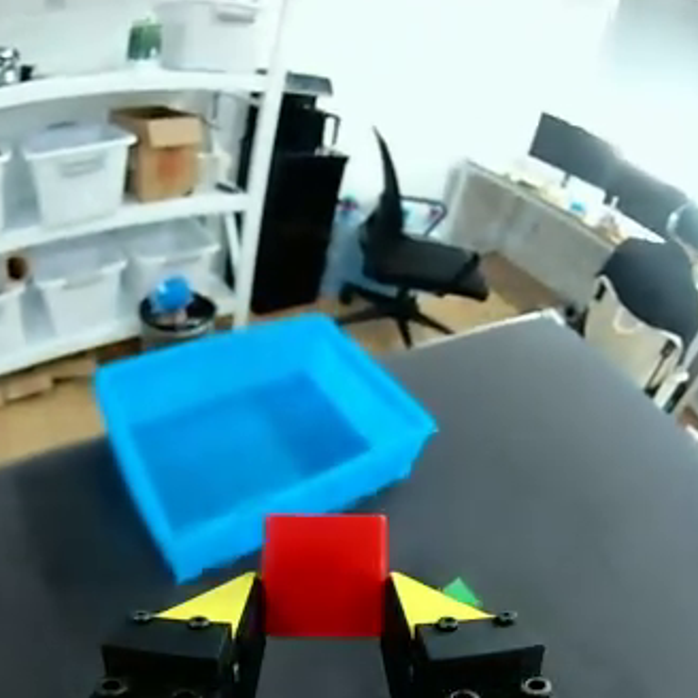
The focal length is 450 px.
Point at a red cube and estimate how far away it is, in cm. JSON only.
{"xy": [326, 571], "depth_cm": 11.3}
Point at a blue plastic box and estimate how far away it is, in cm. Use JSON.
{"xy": [226, 528], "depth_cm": 26.5}
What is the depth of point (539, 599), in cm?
32.8
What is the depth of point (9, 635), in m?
0.219
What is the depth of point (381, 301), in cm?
195.8
